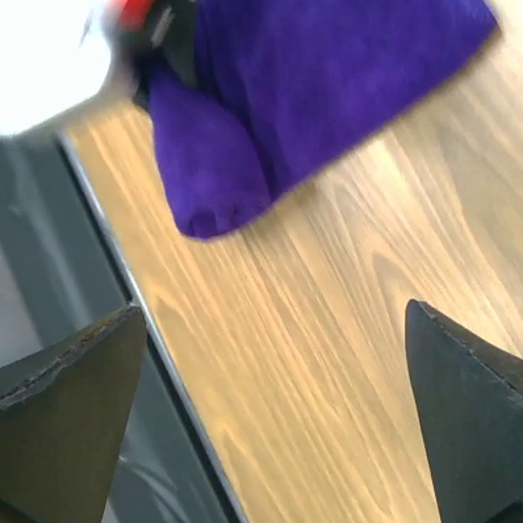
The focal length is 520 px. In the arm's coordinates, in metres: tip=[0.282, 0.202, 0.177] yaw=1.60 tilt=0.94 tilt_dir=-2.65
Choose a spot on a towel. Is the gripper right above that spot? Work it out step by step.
Towel: at (329, 42)
Where the gripper would land: (429, 266)
Offset right in the image ≈ -0.053 m
Offset up in the image ≈ 0.124 m
Image right, in the arm's axes = (cos(yaw), sin(yaw)) = (cos(1.60), sin(1.60)) = (-0.029, 1.000)
Image up, in the arm's axes = (-sin(yaw), cos(yaw)) = (-1.000, -0.029)
Move = offset right × image right + offset up × image up = -0.053 × (-0.029, 1.000) + 0.124 × (-1.000, -0.029) = (-0.122, -0.057) m
New position = tip + move = (0.282, 0.202) + (-0.122, -0.057) = (0.160, 0.145) m
Length of the move = √((-0.122)² + (-0.057)²) = 0.135 m
Lined up (within 0.02 m)? 0.135 ≥ 0.02, so no
